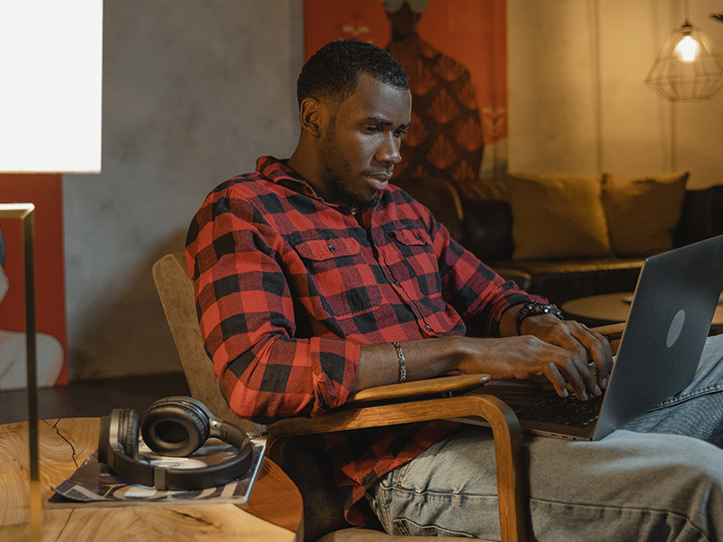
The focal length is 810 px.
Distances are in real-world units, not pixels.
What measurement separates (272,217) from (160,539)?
714 mm

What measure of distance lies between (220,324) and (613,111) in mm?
4666

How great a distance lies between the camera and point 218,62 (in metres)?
3.98

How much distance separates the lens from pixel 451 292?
1863 mm

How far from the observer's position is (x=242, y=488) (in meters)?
1.02

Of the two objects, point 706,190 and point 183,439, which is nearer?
point 183,439

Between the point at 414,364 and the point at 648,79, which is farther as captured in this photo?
the point at 648,79

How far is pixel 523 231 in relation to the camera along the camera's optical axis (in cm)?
440

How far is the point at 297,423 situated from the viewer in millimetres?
1296

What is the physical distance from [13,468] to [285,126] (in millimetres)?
3135

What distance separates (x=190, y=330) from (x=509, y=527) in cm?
68

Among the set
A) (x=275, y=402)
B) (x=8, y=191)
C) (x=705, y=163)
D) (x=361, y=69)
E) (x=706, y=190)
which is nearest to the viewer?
(x=275, y=402)

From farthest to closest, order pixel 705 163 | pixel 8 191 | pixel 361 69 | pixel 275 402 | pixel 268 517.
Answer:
pixel 705 163, pixel 8 191, pixel 361 69, pixel 275 402, pixel 268 517

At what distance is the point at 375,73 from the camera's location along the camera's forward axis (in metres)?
1.60

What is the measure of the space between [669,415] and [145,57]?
312 cm

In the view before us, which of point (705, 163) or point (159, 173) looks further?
point (705, 163)

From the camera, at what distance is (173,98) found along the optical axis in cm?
391

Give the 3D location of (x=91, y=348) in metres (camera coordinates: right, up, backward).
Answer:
(-1.27, -0.37, -3.89)

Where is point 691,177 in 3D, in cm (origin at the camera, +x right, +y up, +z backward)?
(220, 62, -532)

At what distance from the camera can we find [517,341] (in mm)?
1362

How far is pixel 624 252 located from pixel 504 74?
1473mm

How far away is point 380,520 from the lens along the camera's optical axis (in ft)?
4.30

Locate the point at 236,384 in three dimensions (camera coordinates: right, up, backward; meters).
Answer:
(-0.20, -0.18, -1.28)
